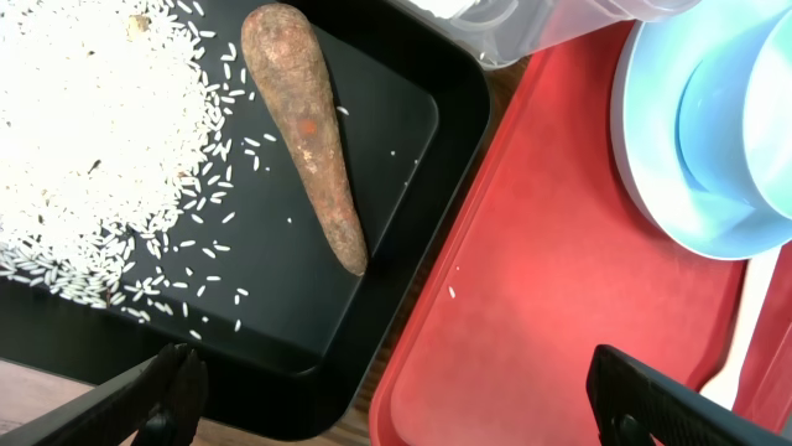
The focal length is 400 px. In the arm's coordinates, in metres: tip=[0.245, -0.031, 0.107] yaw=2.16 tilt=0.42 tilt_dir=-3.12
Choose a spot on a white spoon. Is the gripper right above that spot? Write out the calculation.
White spoon: at (719, 389)
Where the gripper would land: (342, 269)
Offset right in the image ≈ 0.259 m
Offset up in the image ≈ -0.096 m
Image right, in the arm's axes = (cos(yaw), sin(yaw)) = (cos(2.16), sin(2.16)) = (-0.556, 0.831)
Image up, in the arm's axes = (-sin(yaw), cos(yaw)) = (-0.831, -0.556)
Move = offset right * image right + offset up * image up = 0.259 * (-0.556, 0.831) + (-0.096) * (-0.831, -0.556) = (-0.064, 0.269) m
New position = tip + move = (0.245, -0.031) + (-0.064, 0.269) = (0.181, 0.238) m
Length of the move = sqrt((-0.064)^2 + 0.269^2) = 0.277 m
Lined up (within 0.02 m)? 0.277 >= 0.02, so no
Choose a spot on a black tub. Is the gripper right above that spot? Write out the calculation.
Black tub: at (290, 364)
Where the gripper would land: (342, 269)
Offset right in the image ≈ -0.026 m
Offset up in the image ≈ -0.052 m
Image right, in the arm's axes = (cos(yaw), sin(yaw)) = (cos(2.16), sin(2.16)) = (-0.556, 0.831)
Image up, in the arm's axes = (-sin(yaw), cos(yaw)) = (-0.831, -0.556)
Move = offset right * image right + offset up * image up = -0.026 * (-0.556, 0.831) + (-0.052) * (-0.831, -0.556) = (0.058, 0.007) m
New position = tip + move = (0.245, -0.031) + (0.058, 0.007) = (0.303, -0.024) m
Length of the move = sqrt(0.058^2 + 0.007^2) = 0.058 m
Lined up (within 0.02 m)? 0.058 >= 0.02, so no
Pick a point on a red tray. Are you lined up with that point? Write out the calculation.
Red tray: at (562, 278)
Where the gripper would land: (342, 269)
Offset right in the image ≈ 0.134 m
Offset up in the image ≈ -0.014 m
Image right, in the arm's axes = (cos(yaw), sin(yaw)) = (cos(2.16), sin(2.16)) = (-0.556, 0.831)
Image up, in the arm's axes = (-sin(yaw), cos(yaw)) = (-0.831, -0.556)
Move = offset right * image right + offset up * image up = 0.134 * (-0.556, 0.831) + (-0.014) * (-0.831, -0.556) = (-0.063, 0.119) m
New position = tip + move = (0.245, -0.031) + (-0.063, 0.119) = (0.182, 0.088) m
Length of the move = sqrt((-0.063)^2 + 0.119^2) = 0.135 m
Lined up (within 0.02 m)? 0.135 >= 0.02, so no
